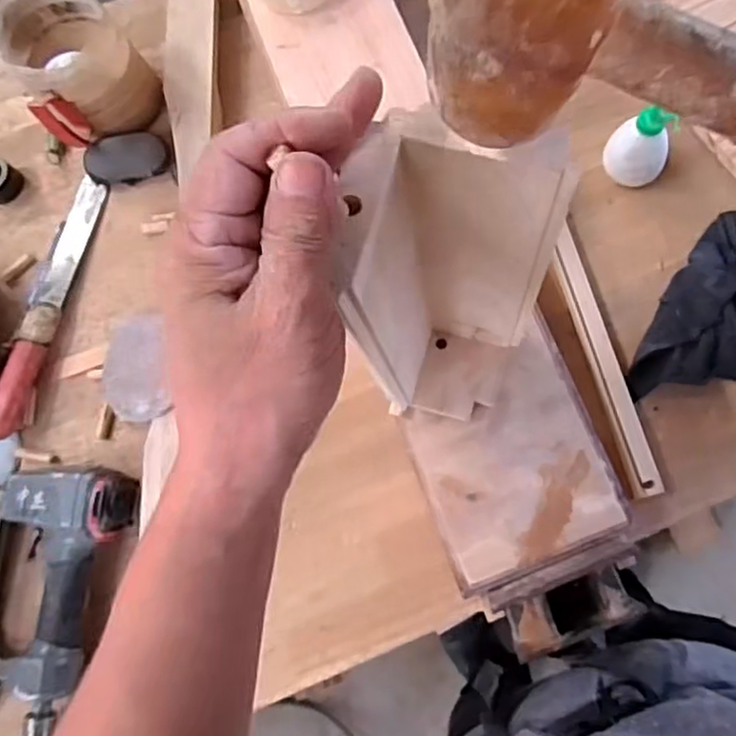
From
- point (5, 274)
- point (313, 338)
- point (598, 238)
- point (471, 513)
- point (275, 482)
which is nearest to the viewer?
point (313, 338)

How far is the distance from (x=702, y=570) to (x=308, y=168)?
1381 millimetres

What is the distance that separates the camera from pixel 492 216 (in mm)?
336

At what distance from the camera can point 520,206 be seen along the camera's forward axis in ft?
1.030

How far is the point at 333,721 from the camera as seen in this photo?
4.451 ft

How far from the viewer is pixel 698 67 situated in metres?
0.186

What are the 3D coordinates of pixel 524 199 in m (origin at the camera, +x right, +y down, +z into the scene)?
(0.075, -0.081, 0.307)

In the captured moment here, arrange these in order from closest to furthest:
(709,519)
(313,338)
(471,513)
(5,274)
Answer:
(313,338) < (471,513) < (5,274) < (709,519)

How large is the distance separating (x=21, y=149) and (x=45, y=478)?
398 millimetres

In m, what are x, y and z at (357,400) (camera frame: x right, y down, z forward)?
(-0.007, 0.030, 0.663)

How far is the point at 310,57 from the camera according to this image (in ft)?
1.888

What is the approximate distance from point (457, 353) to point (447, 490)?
0.121 metres

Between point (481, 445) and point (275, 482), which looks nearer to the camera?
point (275, 482)

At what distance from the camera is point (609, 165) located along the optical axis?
681 millimetres

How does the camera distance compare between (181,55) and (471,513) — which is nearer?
(471,513)

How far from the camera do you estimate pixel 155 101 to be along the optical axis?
2.537 ft

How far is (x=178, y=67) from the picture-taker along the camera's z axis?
74.1 centimetres

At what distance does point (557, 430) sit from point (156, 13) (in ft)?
2.301

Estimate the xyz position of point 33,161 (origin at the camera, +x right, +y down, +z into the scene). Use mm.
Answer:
(-382, -241, 793)

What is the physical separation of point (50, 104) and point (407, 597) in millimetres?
604

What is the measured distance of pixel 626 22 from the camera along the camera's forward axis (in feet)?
0.610

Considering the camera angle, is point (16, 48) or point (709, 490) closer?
point (709, 490)

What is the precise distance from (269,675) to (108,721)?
0.408 metres
